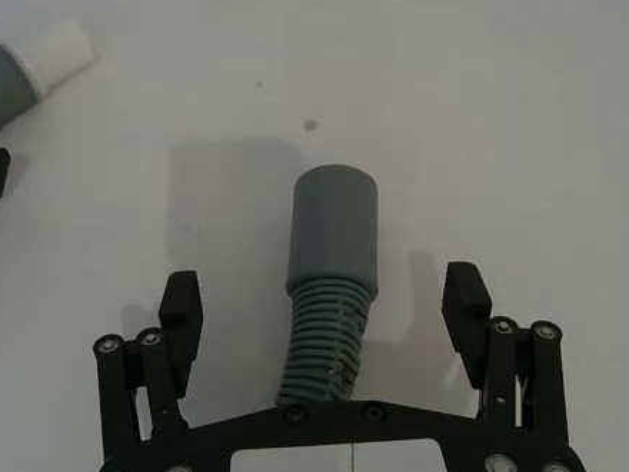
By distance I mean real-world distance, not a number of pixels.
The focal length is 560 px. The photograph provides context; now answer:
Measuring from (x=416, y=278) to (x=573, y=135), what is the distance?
0.293 feet

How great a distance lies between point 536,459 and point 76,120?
7.57 inches

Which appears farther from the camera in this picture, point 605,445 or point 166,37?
point 166,37

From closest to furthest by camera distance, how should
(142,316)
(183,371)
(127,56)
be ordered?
(183,371) < (142,316) < (127,56)

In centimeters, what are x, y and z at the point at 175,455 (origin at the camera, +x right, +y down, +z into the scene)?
(-2.7, 4.3, 10.9)

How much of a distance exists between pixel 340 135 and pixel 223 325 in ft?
0.279

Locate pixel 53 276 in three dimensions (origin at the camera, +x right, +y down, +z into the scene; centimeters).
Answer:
(-8.8, 1.4, 18.6)

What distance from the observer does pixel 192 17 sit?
0.240 meters

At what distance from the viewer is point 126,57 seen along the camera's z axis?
228 millimetres

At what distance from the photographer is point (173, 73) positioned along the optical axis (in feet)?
0.742

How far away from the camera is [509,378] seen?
140mm

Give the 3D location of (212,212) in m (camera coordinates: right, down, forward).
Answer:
(-0.037, -0.009, 0.201)

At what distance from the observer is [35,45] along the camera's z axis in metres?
0.210

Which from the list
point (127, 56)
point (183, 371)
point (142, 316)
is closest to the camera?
point (183, 371)

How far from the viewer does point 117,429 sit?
5.10 inches

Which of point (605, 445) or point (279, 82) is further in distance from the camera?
point (279, 82)

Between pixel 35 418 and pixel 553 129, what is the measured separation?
0.209m

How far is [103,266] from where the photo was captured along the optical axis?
0.189 metres

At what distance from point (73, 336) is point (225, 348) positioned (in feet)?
0.160

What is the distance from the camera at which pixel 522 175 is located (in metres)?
0.211

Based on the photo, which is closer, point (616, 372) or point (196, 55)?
point (616, 372)

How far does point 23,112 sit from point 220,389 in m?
0.132

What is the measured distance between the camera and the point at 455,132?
21.8cm
